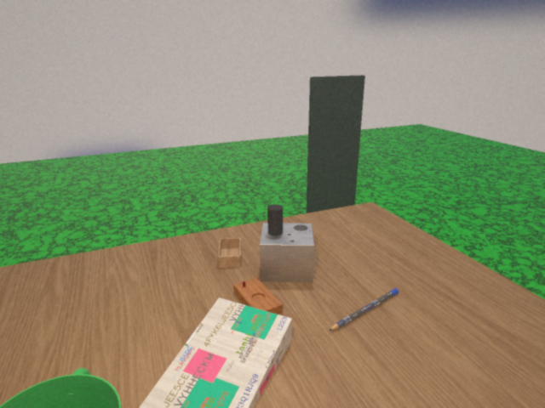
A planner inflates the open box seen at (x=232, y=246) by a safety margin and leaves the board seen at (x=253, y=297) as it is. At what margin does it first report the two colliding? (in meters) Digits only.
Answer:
0.063
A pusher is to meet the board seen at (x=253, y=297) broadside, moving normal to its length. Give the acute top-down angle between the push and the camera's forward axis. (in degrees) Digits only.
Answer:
61
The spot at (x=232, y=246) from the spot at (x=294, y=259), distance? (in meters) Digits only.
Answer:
0.163
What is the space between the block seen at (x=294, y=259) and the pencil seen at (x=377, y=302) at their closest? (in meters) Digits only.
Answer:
0.095
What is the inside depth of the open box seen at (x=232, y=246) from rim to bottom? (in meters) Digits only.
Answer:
0.019
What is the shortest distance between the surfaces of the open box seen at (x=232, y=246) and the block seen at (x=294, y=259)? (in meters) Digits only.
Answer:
0.037
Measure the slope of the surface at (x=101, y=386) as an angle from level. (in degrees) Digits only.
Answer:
90
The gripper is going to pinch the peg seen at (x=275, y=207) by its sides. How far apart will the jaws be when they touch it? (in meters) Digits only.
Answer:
0.025
